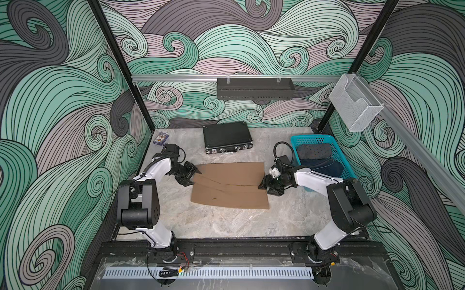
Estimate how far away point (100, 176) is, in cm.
78.4
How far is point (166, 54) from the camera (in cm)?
87.5
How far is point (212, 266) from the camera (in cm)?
72.5
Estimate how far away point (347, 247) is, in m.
0.783
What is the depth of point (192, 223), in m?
0.837
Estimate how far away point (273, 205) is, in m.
0.892
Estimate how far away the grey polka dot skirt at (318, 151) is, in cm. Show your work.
Endpoints: (305, 151), (331, 151)
True span: about 15.1 cm
Span in pixels = 331 - 305 = 26 px
Focal length: about 180 px
Distance = focal length * true span / span in pixels = 180 * 15.1 / 26 = 104.5 cm
